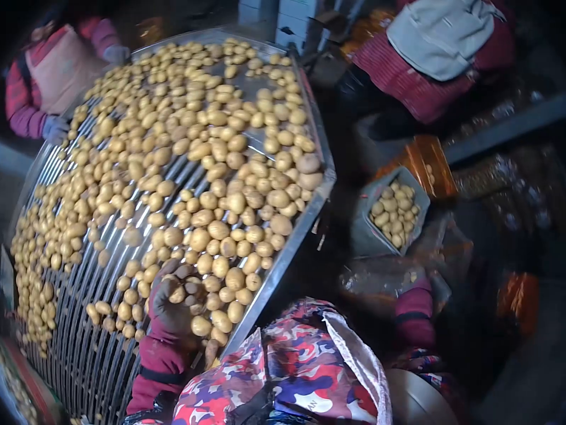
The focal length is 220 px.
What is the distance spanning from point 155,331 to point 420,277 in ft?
2.251

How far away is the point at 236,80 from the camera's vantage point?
0.598 meters

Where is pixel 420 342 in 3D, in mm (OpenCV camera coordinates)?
(272, 248, 309)

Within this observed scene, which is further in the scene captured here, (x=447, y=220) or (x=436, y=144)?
(x=436, y=144)

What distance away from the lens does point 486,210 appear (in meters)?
1.123

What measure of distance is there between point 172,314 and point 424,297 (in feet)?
1.893

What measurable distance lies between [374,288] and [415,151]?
0.637m

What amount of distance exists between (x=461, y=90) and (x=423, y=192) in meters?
0.494

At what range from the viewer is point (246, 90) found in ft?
1.986

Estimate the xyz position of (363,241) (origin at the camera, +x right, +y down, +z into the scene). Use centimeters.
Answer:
(30.5, 10.4, 78.3)

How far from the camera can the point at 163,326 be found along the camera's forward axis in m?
0.321

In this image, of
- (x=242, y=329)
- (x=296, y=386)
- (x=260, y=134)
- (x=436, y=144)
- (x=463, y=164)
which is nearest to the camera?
(x=296, y=386)

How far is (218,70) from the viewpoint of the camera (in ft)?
1.937

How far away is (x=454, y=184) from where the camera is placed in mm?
774

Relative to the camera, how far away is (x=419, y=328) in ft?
1.047

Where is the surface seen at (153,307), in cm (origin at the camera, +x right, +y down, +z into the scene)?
(-24.0, 16.6, 32.0)

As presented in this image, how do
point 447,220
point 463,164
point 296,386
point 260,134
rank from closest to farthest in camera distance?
1. point 296,386
2. point 260,134
3. point 447,220
4. point 463,164

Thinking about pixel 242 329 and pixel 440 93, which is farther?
pixel 440 93

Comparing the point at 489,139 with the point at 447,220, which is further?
the point at 489,139

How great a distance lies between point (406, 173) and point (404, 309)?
0.500 m

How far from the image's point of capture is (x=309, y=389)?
0.455 ft

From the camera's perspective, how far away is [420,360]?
0.207m

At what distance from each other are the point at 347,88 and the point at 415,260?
36.46 inches
